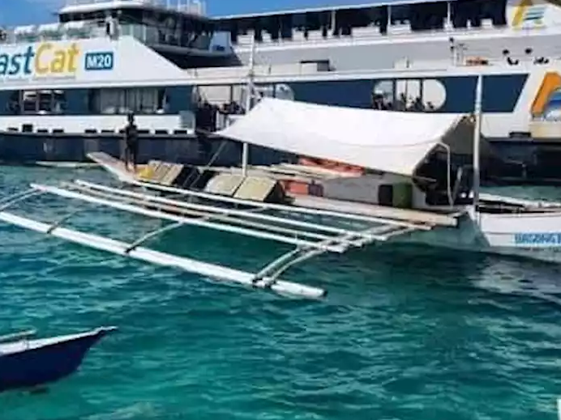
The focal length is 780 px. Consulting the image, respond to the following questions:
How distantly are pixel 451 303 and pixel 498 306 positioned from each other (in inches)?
28.6

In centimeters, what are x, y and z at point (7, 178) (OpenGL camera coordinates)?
(-1152, 131, -3221)

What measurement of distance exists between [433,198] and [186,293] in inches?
278

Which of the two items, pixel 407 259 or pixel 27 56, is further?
pixel 27 56

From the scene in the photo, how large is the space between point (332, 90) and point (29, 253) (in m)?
19.5

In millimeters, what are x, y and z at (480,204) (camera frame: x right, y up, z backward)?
(4629, 158, -18645)

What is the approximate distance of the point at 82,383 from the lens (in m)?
8.98

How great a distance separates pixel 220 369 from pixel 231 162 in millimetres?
24902

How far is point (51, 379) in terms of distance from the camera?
27.9ft

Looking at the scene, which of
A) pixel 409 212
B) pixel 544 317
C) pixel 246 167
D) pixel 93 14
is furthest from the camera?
pixel 93 14

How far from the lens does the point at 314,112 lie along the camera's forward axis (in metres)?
20.2

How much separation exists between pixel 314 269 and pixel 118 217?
27.9 feet

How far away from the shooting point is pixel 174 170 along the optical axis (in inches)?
882

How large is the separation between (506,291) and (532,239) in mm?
2225

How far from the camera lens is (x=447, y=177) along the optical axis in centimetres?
1855

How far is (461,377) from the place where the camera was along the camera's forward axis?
982 cm

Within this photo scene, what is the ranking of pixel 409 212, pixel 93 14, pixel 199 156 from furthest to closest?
pixel 93 14
pixel 199 156
pixel 409 212

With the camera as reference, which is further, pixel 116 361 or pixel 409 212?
pixel 409 212

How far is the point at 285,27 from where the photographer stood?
1867 inches

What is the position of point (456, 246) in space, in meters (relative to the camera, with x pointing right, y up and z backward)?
(3.68, -0.74, -16.84)

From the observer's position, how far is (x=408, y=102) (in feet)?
106

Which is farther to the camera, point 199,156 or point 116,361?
point 199,156

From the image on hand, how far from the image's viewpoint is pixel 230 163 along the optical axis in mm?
34412
